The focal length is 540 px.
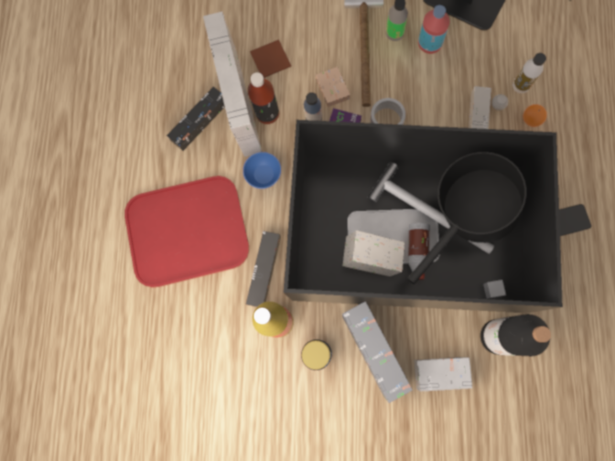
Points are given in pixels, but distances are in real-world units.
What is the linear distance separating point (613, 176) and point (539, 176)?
11.21 inches

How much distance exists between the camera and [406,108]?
1.465 meters

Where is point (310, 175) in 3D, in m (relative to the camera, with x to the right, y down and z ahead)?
(0.009, -0.149, 1.437)

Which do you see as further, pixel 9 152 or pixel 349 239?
pixel 9 152

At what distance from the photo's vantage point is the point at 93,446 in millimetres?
1328

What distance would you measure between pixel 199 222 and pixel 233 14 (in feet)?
2.035

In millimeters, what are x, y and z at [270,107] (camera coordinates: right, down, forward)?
(-95, -318, 1388)

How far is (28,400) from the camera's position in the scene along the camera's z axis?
136.1 centimetres

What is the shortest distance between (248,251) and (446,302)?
20.63 inches

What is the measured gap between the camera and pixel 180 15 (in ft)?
5.134

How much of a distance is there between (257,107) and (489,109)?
61.4cm

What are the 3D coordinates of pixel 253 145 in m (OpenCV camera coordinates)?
(-0.138, -0.221, 1.405)

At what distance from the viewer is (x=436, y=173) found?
1418 mm

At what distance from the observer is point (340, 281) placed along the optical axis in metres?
1.373

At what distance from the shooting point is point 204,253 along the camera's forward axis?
140.9cm

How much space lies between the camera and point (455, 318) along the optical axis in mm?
1338

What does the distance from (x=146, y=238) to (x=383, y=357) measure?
689 mm

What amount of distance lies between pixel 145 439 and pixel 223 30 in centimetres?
101.6

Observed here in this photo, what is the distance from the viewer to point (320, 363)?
119.0cm

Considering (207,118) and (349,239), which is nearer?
(349,239)
